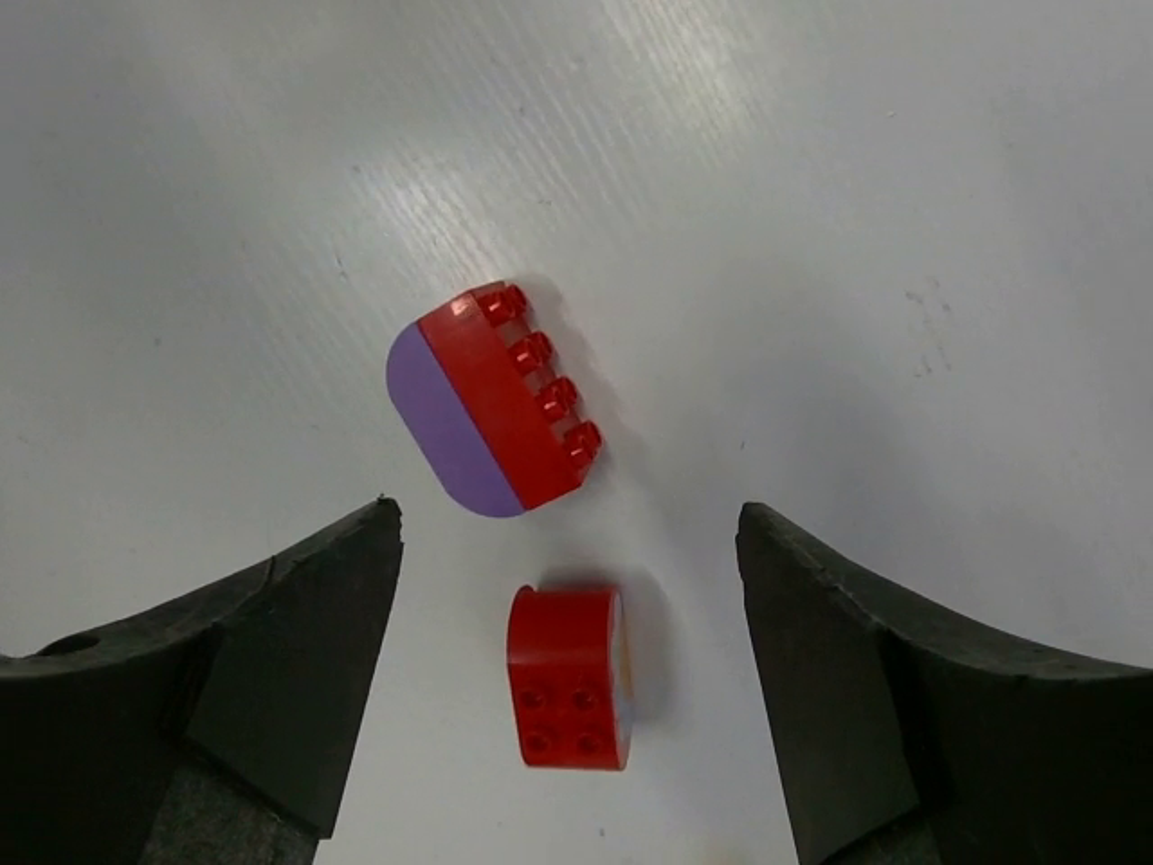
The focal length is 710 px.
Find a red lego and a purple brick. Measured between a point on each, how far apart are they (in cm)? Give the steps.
Red lego: at (570, 676), depth ~ 21.4 cm
Purple brick: at (426, 400), depth ~ 20.1 cm
Gap in the image plane ~ 9.2 cm
Depth gap = 21.4 - 20.1 = 1.3 cm
Total distance = sqrt(gap in the image plane**2 + depth gap**2) = sqrt(9.2**2 + 1.3**2) = 9.3 cm
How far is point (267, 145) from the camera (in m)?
0.219
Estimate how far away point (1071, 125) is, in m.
0.182
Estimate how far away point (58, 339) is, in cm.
25.2
